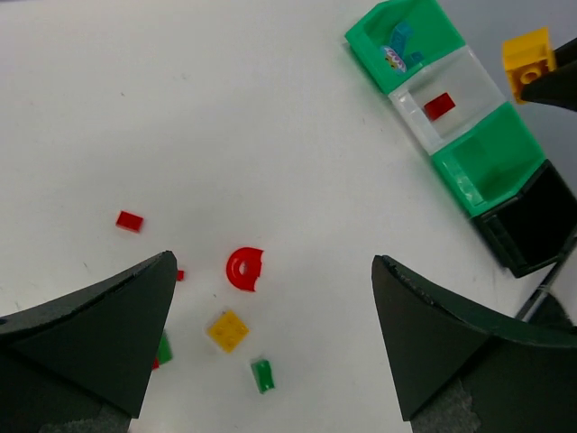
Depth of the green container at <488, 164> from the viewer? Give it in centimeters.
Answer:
65.4
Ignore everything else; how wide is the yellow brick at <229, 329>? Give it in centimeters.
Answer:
3.3
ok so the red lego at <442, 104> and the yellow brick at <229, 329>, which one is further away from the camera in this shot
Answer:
red lego
